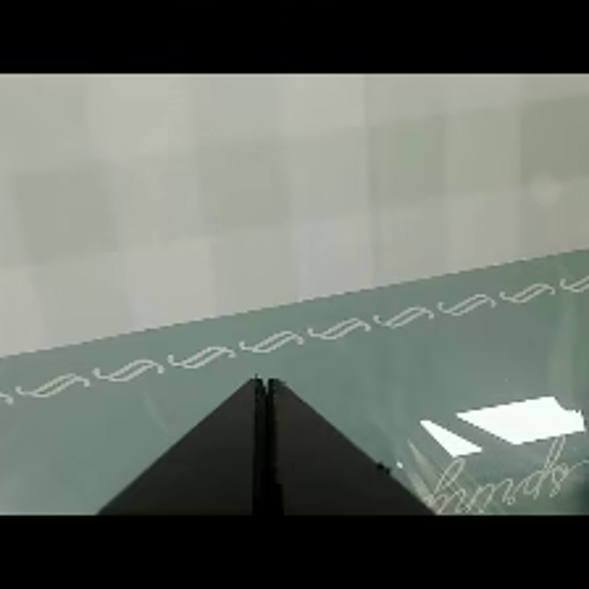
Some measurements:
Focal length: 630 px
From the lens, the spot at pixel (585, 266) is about 13.4 in away.
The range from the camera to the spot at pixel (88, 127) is 10.4 in.
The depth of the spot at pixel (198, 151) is 10.9 in.
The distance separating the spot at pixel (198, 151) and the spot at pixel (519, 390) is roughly 8.7 in.
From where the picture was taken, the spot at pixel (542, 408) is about 14.3 in away.
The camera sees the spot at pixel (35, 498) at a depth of 12.2 in.
